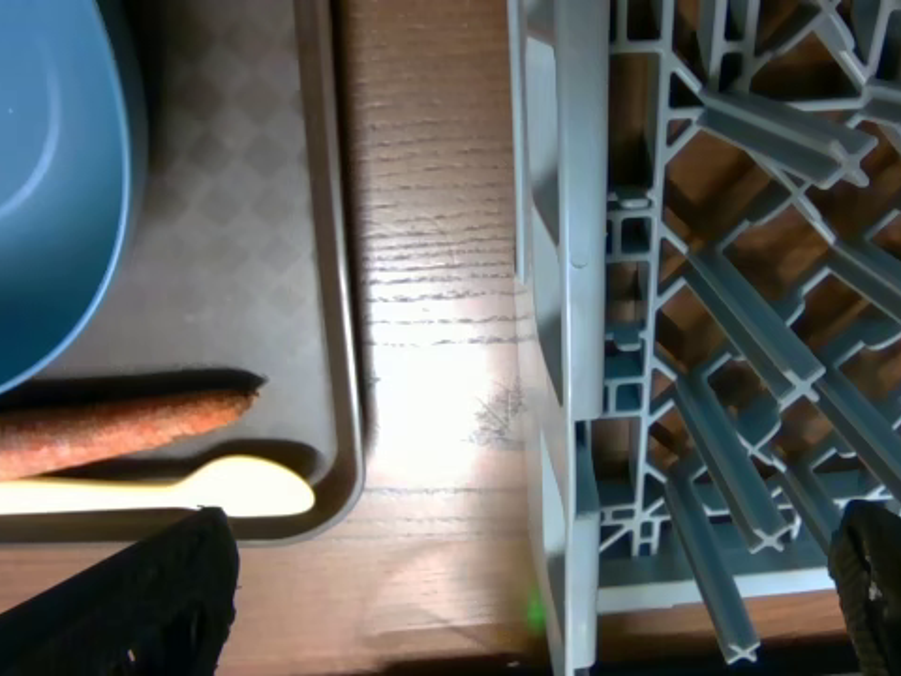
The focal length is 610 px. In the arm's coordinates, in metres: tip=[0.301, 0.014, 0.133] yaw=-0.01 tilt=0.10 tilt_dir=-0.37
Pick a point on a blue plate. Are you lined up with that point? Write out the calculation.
Blue plate: pixel (36, 132)
Spot straight below the gripper: (487, 252)
Gap right in the image ≈ -0.141 m
Gap up in the image ≈ 0.045 m
Image right, in the arm's axes = (cos(yaw), sin(yaw)) = (cos(-0.01), sin(-0.01)) = (1.000, -0.010)
Image up, in the arm's axes = (-sin(yaw), cos(yaw)) = (0.010, 1.000)
Move = gap right · image right + gap up · image up = -0.141 · (1.000, -0.010) + 0.045 · (0.010, 1.000) = (-0.141, 0.046) m
New position = tip + move = (0.301, 0.014) + (-0.141, 0.046) = (0.160, 0.060) m
Length of the move = √((-0.141)² + 0.046²) = 0.148 m
Lined up (within 0.02 m)? 0.148 ≥ 0.02, so no
